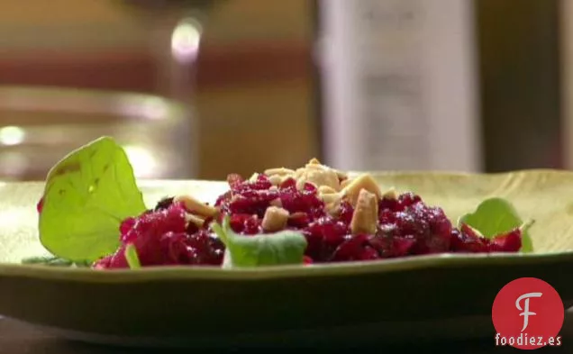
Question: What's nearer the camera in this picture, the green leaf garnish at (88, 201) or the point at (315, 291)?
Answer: Depth-wise, of the green leaf garnish at (88, 201) and the point at (315, 291), the nearer is the point at (315, 291).

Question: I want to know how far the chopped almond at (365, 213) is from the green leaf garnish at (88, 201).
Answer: The vector from the chopped almond at (365, 213) to the green leaf garnish at (88, 201) has a length of 8.9 centimeters.

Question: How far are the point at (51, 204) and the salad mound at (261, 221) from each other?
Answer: The Euclidean distance from the point at (51, 204) to the salad mound at (261, 221) measures 6.5 centimeters.

